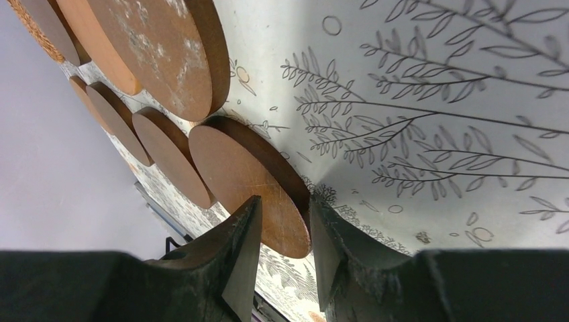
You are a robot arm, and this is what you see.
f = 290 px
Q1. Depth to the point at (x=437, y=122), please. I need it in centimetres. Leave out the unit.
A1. 8.2

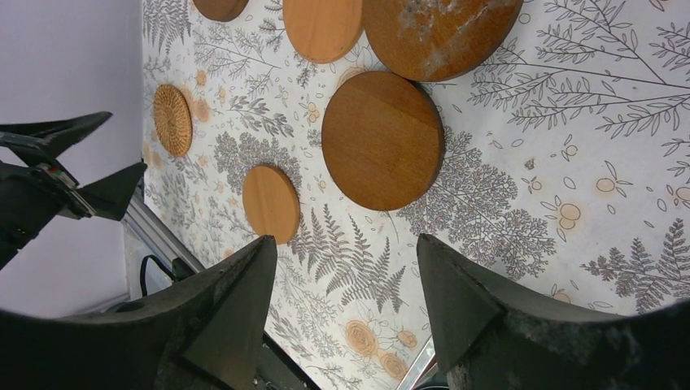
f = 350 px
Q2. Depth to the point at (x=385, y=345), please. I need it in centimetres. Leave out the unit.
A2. 33.5

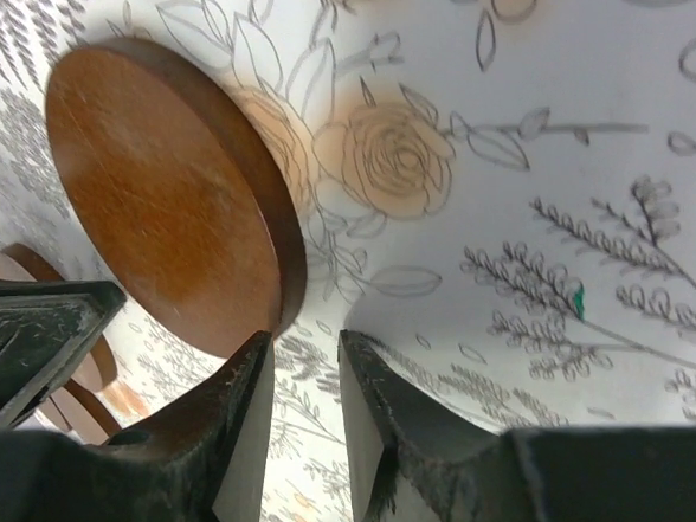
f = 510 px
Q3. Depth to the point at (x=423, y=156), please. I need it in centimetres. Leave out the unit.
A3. 10.5

